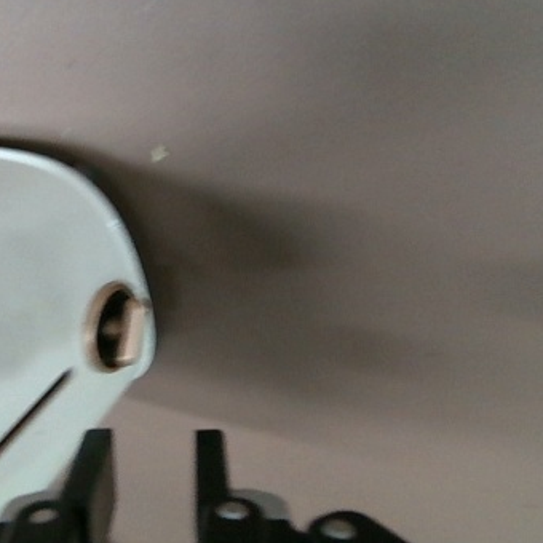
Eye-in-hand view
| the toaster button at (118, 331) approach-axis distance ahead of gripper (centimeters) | 11 |
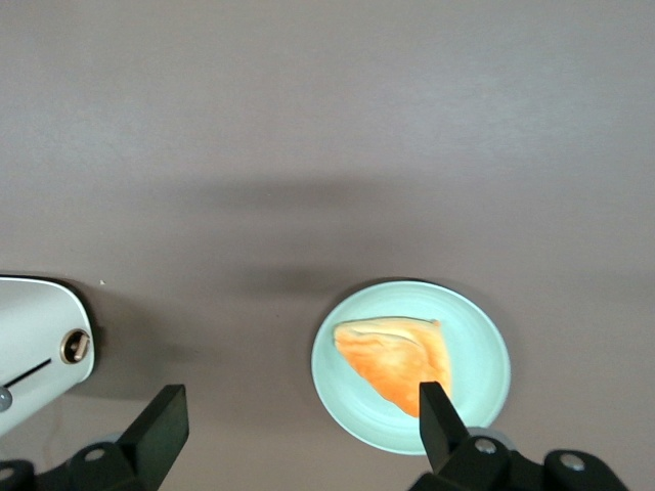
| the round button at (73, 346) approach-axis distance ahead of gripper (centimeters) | 27 |
